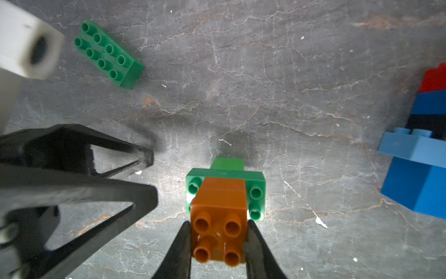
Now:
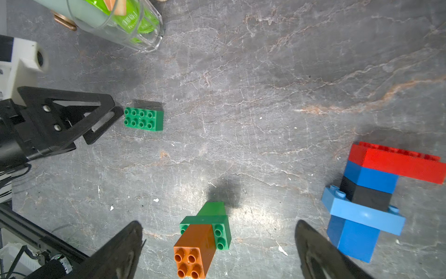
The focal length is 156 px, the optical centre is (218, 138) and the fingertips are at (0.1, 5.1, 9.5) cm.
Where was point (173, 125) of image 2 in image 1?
[165, 54]
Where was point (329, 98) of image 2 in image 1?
[402, 5]
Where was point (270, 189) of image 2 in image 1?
[309, 141]
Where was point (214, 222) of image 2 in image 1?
[246, 177]
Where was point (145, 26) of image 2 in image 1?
out of view
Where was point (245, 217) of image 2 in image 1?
[272, 184]
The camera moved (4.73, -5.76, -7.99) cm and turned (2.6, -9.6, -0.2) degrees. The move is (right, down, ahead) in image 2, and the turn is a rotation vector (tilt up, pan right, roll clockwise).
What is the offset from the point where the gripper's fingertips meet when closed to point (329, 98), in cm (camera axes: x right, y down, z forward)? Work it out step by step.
Match in image 1: (402, 5)
Lens distortion: small
Without the rotation = (402, 5) rotated by (-2.6, 9.6, 0.2) degrees = (470, -14)
Parallax in x = 470 - 329 = 141 px
Pixels from centre = 470 - 218 = 252 px
Depth = (focal length * move right - pixels from centre * move ahead) / parallax = (156 * 4.73 - 252 * (-7.99)) / 141 = (737.88 - (-2013.48)) / 141 = 2751.36 / 141 = 19.5 cm
Right of the camera ~ 13.9 cm
Down from the camera ~ -4.7 cm
From the fingertips = (right, down, depth) - fingertips = (13.9, -4.7, 19.5) - (0.1, 5.1, 9.5) = (13.8, -9.8, 10.0) cm
Between the fingers? no
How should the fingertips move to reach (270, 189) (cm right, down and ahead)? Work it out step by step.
Match in image 1: (309, 141)
Lens distortion: small
Without the rotation = (309, 141) rotated by (-2.6, 9.6, 0.2) degrees = (348, 149)
Parallax in x = 348 - 270 = 78 px
Pixels from centre = 348 - 218 = 130 px
Depth = (focal length * move right - pixels from centre * move ahead) / parallax = (156 * 4.73 - 130 * (-7.99)) / 78 = (737.88 - (-1038.7)) / 78 = 1776.58 / 78 = 22.8 cm
Right of the camera ~ 7.5 cm
Down from the camera ~ 6.9 cm
From the fingertips = (right, down, depth) - fingertips = (7.5, 6.9, 22.8) - (0.1, 5.1, 9.5) = (7.4, 1.8, 13.3) cm
Between the fingers? no
